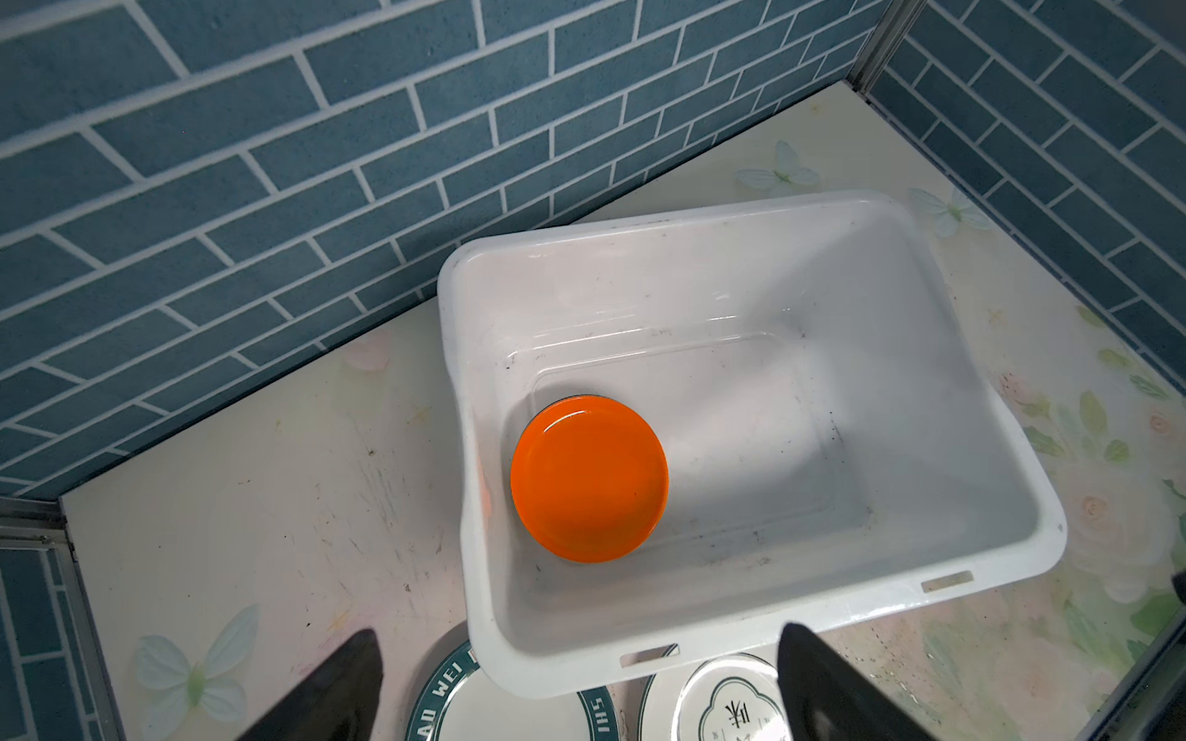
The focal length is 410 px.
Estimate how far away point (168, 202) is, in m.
0.284
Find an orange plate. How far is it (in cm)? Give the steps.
Position in the image: (590, 461)
Opposite edges: (511, 478), (668, 478)
Apparent span = 668 - 511 = 157 px
True span ~ 15.1 cm
Depth = focal length * true span / apparent span = 410 * 15.1 / 157 = 39.4 cm
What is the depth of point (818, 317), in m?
0.474
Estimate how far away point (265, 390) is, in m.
0.451
